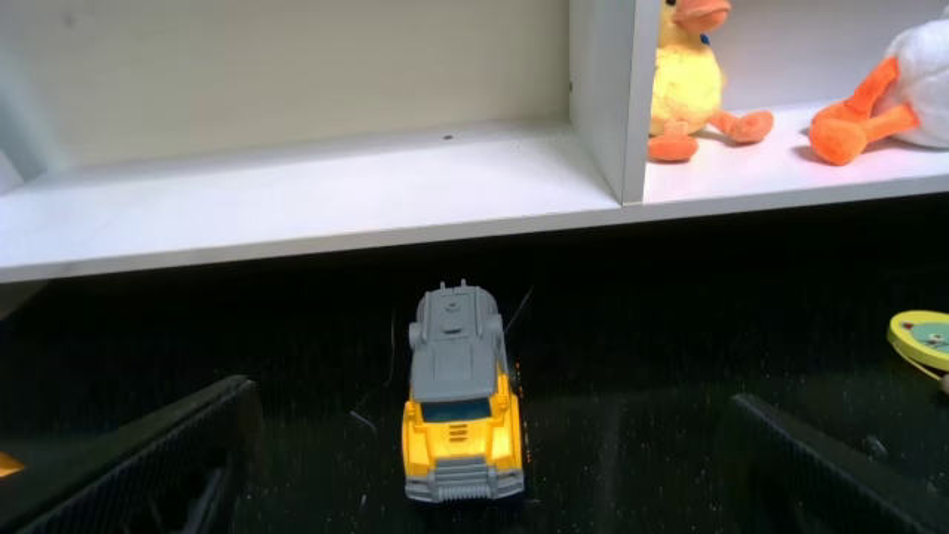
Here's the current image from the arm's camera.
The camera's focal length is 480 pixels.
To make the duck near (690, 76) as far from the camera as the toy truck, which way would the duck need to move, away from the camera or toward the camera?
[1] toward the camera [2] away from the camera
1
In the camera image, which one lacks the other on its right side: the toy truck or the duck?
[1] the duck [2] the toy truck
1
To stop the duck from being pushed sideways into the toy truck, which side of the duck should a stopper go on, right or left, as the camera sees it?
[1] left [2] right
1
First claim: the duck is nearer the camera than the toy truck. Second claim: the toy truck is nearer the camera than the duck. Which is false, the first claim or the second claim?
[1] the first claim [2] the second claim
1
